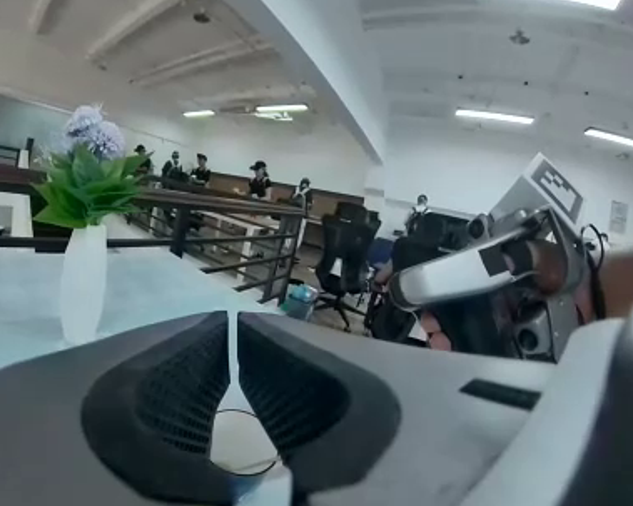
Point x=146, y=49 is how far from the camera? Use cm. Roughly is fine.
From the viewpoint of this photo, point x=146, y=49 is 299 cm away.

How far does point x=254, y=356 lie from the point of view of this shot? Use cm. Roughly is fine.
From the lens, point x=254, y=356 is about 10 cm away.

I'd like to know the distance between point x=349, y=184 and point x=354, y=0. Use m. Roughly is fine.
Point x=349, y=184 and point x=354, y=0 are 3.49 m apart.

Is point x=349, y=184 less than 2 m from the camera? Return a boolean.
False

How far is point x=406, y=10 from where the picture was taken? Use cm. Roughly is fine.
Point x=406, y=10 sits 224 cm from the camera.

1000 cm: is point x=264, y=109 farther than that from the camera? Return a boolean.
False

